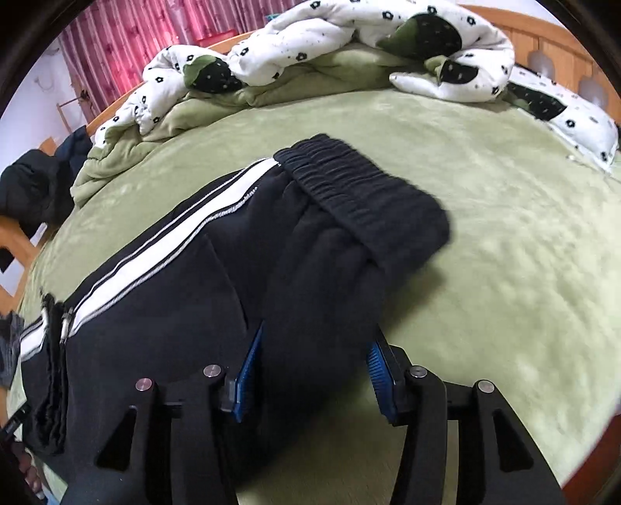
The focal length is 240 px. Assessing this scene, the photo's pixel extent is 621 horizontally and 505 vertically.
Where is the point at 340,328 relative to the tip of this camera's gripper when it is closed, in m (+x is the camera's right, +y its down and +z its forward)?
(0.011, -0.005, -0.013)

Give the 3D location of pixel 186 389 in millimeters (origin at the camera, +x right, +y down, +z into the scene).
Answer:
(-45, 44, 67)

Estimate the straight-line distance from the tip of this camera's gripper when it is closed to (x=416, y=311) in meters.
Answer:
0.062

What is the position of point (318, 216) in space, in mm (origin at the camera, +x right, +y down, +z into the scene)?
(2, -30, 148)

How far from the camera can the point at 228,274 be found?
161 mm

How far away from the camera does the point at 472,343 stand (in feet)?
0.377

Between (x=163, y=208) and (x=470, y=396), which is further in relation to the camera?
(x=163, y=208)

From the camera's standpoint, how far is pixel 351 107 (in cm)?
38.1

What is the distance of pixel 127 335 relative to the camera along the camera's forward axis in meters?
0.150

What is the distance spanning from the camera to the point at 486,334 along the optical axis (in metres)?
0.115

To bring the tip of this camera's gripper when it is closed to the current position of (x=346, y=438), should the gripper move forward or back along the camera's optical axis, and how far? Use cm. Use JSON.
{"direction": "back", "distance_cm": 2.7}

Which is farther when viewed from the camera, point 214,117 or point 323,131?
point 214,117

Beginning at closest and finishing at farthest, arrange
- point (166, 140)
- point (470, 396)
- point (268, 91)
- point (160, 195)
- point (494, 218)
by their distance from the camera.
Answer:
point (470, 396) → point (494, 218) → point (160, 195) → point (268, 91) → point (166, 140)

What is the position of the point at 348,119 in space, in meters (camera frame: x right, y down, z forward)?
(0.055, -0.240, 0.343)

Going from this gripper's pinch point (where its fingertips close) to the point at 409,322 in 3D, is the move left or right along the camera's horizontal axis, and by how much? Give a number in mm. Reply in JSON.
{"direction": "right", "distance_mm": 56}

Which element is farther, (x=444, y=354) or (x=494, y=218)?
(x=494, y=218)

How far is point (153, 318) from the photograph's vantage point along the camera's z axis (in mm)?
157

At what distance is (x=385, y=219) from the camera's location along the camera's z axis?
133 mm

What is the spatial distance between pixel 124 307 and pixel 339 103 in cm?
49.8

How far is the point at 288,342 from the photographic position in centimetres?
12.1

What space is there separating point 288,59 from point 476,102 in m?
0.426

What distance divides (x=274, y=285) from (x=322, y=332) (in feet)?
0.138

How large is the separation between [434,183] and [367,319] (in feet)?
0.547

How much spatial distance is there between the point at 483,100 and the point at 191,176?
1.999ft

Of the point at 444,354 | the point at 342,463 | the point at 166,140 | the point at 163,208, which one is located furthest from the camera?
the point at 166,140

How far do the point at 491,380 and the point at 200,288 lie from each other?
0.204 meters

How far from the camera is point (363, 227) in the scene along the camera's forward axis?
0.132m
